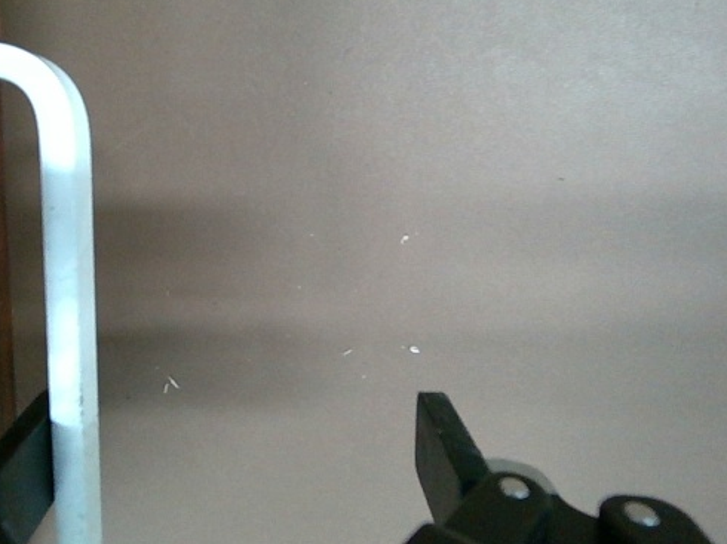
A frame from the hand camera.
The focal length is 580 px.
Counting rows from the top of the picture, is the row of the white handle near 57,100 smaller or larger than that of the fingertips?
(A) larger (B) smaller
B
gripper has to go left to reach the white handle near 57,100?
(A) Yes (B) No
A
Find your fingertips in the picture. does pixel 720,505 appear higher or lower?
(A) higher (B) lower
B
